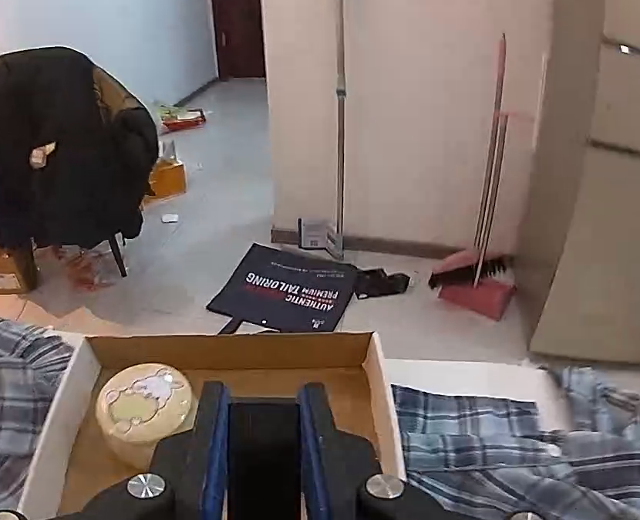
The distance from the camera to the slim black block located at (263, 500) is 0.11 metres.
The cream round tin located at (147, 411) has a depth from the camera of 0.29 metres.
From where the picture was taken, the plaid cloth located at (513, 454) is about 0.30 metres away.
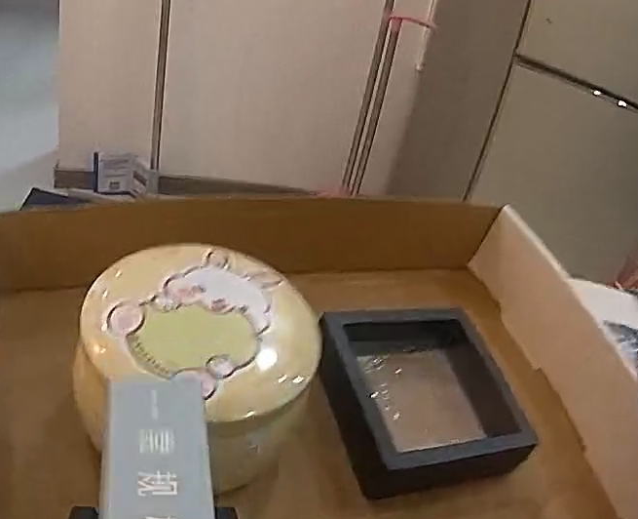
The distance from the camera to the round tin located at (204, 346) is 0.16 metres.
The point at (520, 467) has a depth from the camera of 0.22 metres.
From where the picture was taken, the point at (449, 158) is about 1.40 metres away.
